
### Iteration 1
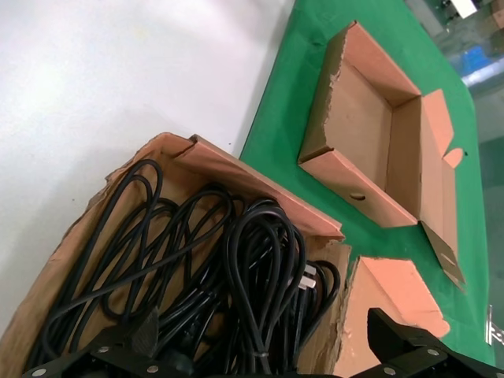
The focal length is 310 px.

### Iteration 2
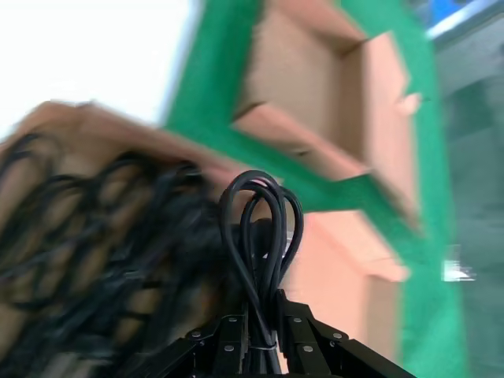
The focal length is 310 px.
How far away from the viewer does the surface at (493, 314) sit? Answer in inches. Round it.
Approximately 84in
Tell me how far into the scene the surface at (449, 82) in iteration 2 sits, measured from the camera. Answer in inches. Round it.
Approximately 120in
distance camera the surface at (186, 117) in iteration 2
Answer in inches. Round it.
Approximately 12in
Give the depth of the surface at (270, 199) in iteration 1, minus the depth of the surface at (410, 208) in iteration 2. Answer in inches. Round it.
-5in
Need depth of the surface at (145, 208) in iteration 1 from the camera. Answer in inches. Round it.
Approximately 10in
